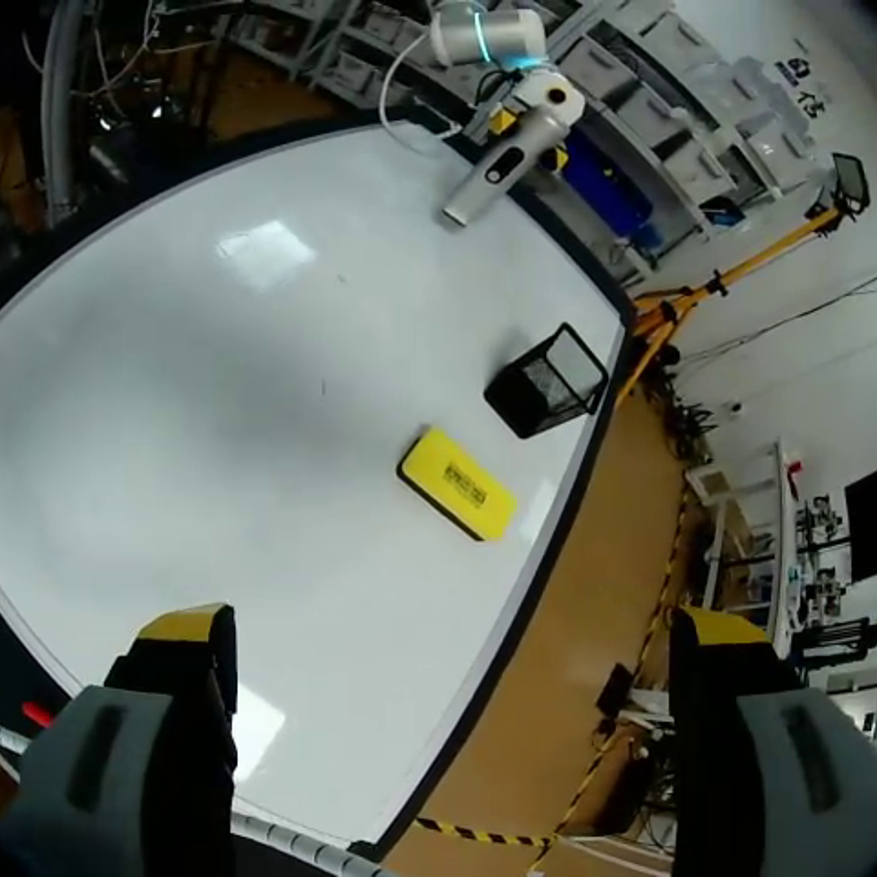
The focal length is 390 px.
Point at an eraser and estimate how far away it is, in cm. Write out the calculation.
Pixel: (459, 483)
Opposite edges: (412, 446), (509, 527)
Size in the image = √((509 - 412)² + (527 - 446)²) = 126 px
True size ≈ 11.6 cm
Distance from the camera = focal length · true size / size in the image = 390 · 11.6 / 126 = 35.9 cm
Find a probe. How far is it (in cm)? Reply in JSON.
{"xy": [490, 161], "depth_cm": 33.9}
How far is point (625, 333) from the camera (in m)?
0.659
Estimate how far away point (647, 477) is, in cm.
195.8
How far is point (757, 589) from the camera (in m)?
2.899
